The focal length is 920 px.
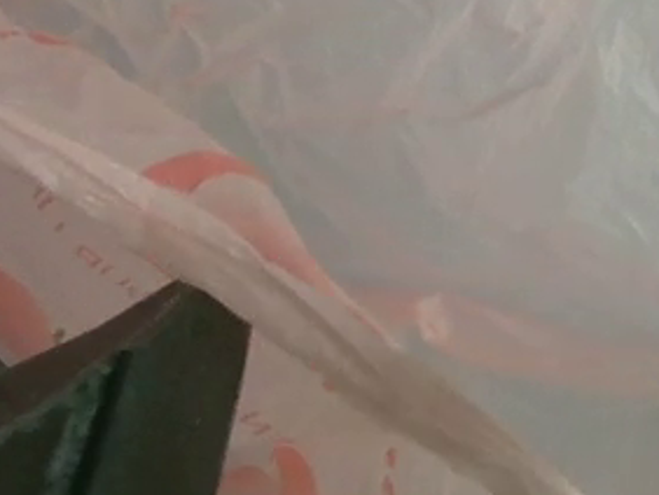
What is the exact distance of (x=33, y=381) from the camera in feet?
0.328

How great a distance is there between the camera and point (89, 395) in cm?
9.6

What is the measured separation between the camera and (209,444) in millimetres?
133

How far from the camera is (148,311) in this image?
0.122m

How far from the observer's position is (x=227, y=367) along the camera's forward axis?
5.57 inches

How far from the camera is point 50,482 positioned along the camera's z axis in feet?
0.284

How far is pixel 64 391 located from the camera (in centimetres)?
9.5
